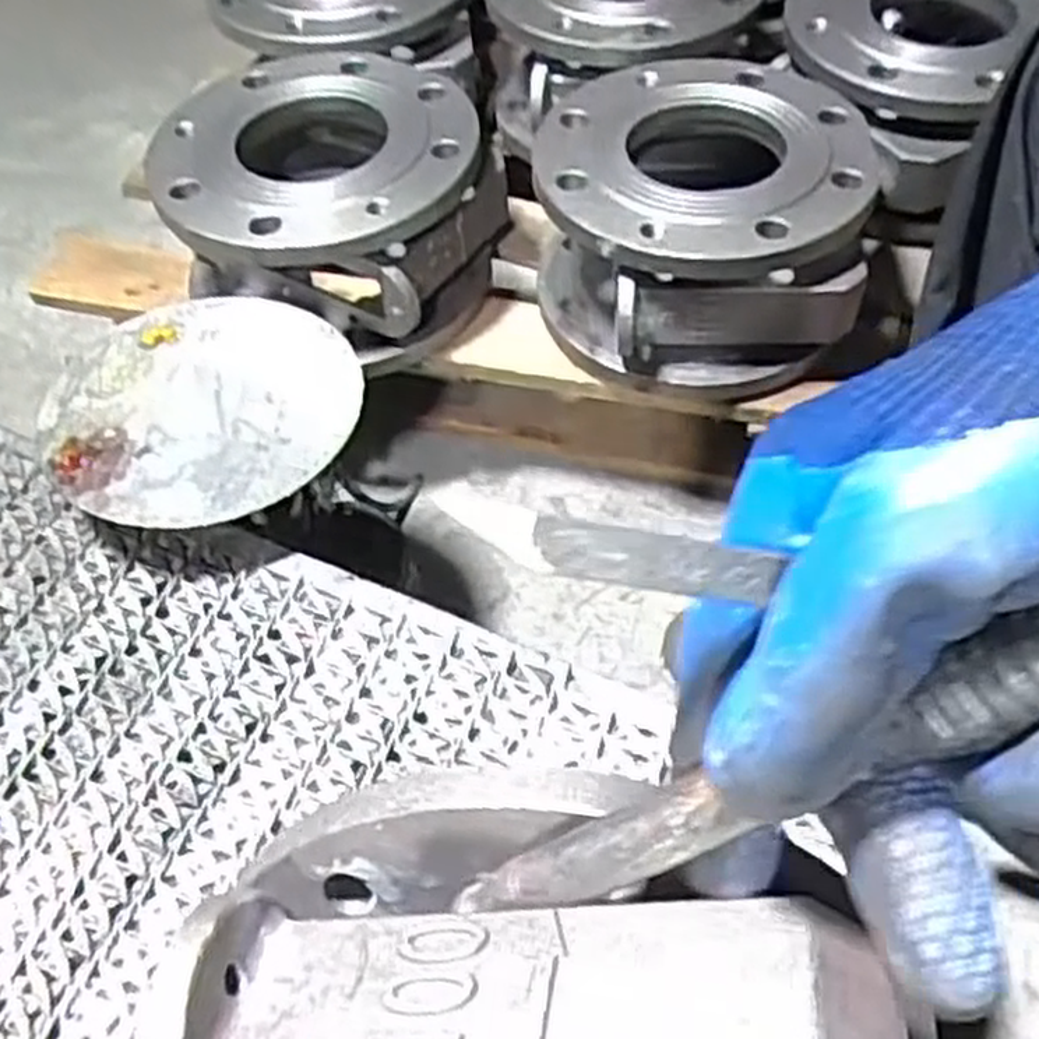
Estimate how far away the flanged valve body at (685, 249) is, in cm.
73.0
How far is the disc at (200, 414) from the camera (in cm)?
57.3
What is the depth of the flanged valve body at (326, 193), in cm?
73.6
